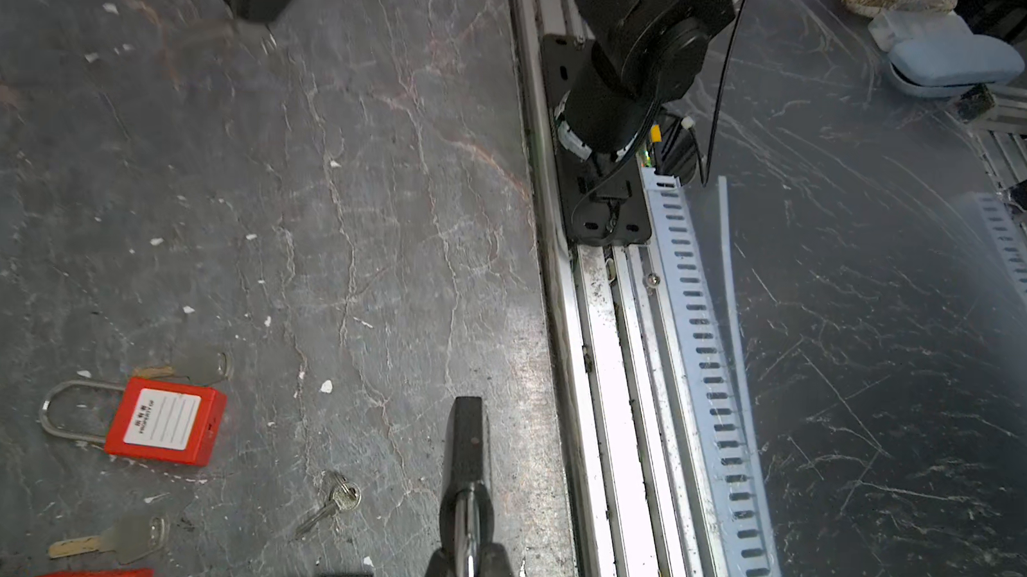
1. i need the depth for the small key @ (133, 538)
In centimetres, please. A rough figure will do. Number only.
23
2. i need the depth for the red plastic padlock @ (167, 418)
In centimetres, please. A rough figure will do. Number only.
23
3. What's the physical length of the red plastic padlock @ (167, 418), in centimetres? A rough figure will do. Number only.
10
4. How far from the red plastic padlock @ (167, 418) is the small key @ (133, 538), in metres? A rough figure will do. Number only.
0.06
